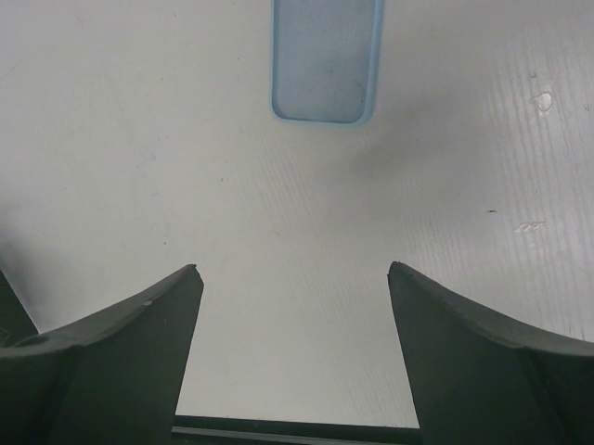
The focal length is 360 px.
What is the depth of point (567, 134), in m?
0.209
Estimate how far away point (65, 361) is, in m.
0.062
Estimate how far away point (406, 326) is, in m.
0.126
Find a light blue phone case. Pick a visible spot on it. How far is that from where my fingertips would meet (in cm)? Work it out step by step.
Where the fingertips would meet: pixel (294, 270), depth ≈ 14.9 cm
Light blue phone case: pixel (325, 65), depth ≈ 25.3 cm
Ahead = object depth - fingertip depth = 25.3 - 14.9 = 10.4 cm
Right of the fingertips ≈ 2.0 cm
Down from the fingertips ≈ -13.1 cm
Distance = √(ahead² + right² + down²) = √(10.4² + 2.0² + (-13.1)²) = 16.8 cm
